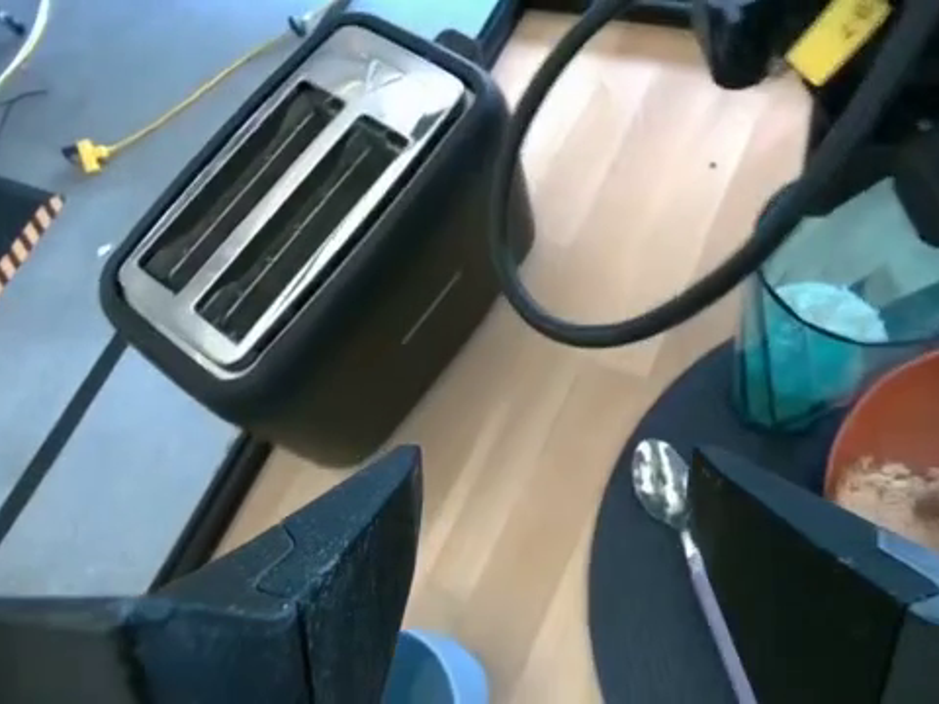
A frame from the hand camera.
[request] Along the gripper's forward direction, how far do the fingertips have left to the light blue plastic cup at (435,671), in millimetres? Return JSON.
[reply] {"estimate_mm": 154}
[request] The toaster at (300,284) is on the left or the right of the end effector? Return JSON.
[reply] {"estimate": "left"}
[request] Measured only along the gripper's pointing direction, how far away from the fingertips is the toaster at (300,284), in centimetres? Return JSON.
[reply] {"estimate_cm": 21.1}
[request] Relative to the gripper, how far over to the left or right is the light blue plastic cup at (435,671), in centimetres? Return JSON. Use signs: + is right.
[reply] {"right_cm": -4.2}
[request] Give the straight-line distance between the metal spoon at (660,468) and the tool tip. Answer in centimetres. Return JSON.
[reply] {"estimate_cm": 30.7}
